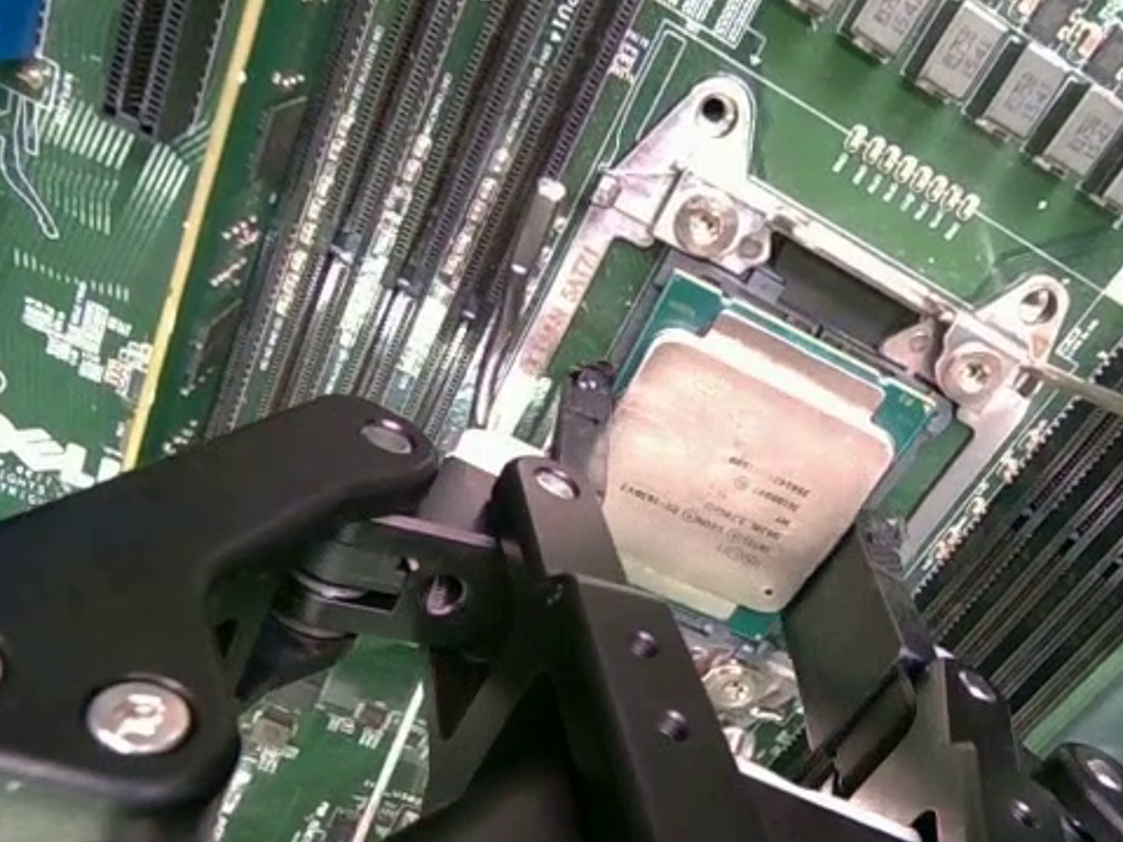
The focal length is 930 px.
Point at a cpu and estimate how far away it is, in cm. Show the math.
Pixel: (737, 465)
Opposite edges: (618, 402), (850, 524)
Apparent size = √((850 - 618)² + (524 - 402)²) = 262 px
True size ≈ 4.2 cm
Distance from the camera = focal length · true size / apparent size = 930 · 4.2 / 262 = 14.9 cm
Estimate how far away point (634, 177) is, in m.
0.128
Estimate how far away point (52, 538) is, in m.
0.073
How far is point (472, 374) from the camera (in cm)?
14.4
